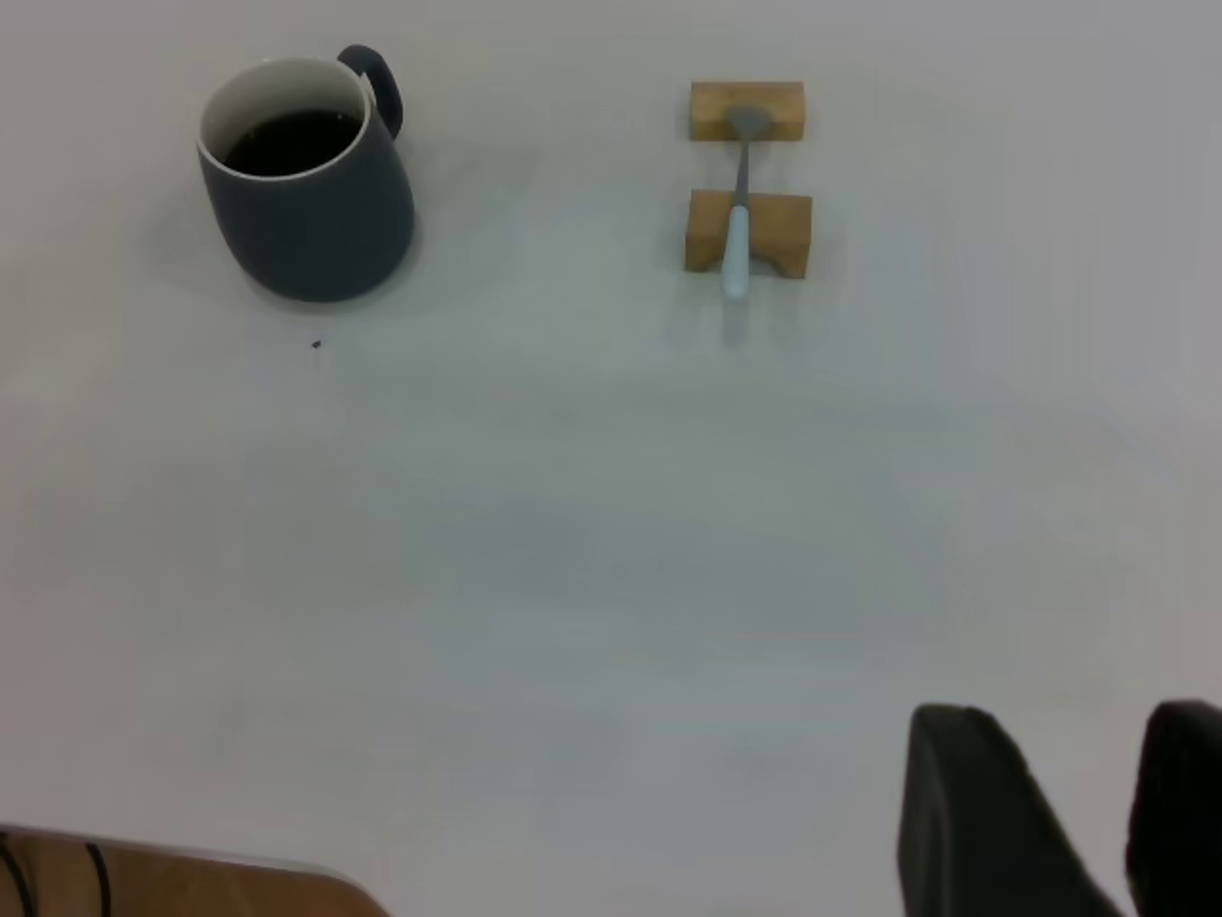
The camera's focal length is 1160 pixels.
need distance the cup at (316,213) to the spoon at (739,251)
(Unit: centimeters)
20.2 cm
I'd like to know the width of the cup. (Unit: centimeters)
9.1 cm
Distance of the cup from the lens, in centimeters?
54.1 cm
